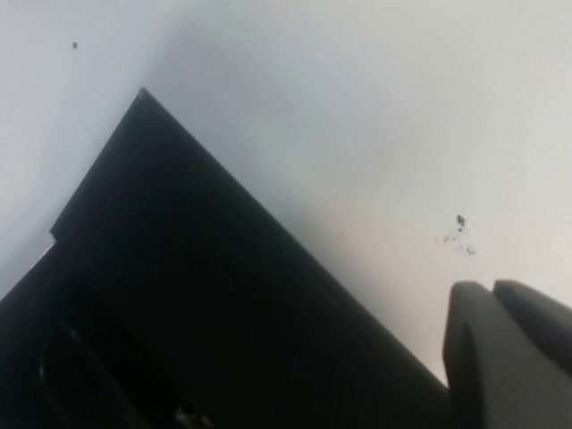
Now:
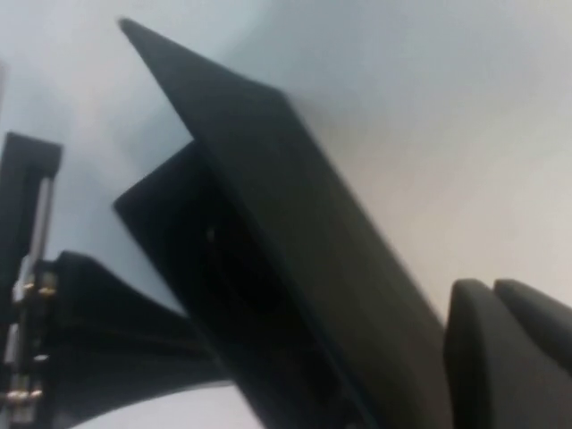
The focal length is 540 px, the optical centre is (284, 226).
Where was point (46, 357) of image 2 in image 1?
out of view
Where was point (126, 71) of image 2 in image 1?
out of view
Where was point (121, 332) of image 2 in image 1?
out of view
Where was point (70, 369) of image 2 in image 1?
out of view
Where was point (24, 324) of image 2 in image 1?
out of view
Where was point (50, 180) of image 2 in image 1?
out of view
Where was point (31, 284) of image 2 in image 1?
out of view
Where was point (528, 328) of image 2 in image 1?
on the gripper
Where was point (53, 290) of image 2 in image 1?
out of view
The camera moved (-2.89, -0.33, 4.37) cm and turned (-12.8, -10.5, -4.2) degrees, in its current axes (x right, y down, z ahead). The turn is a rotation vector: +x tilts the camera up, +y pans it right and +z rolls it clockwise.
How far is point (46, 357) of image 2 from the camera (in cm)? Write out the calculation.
Match in image 1: out of view, so can't triangulate
Estimated depth ≈ 17.0 cm
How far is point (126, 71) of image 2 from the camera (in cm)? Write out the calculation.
Match in image 1: out of view, so can't triangulate
Estimated depth ≈ 23.2 cm
